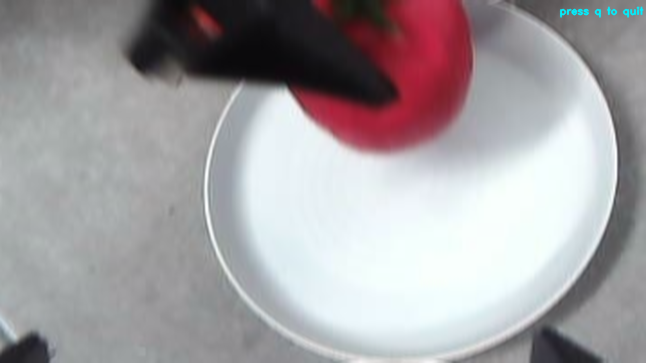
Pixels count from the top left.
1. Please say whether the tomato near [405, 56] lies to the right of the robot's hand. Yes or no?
Yes.
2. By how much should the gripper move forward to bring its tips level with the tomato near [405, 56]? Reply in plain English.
Projected onto the approach axis, the distance from the fingertips to the tomato near [405, 56] comes to 7.6 inches.
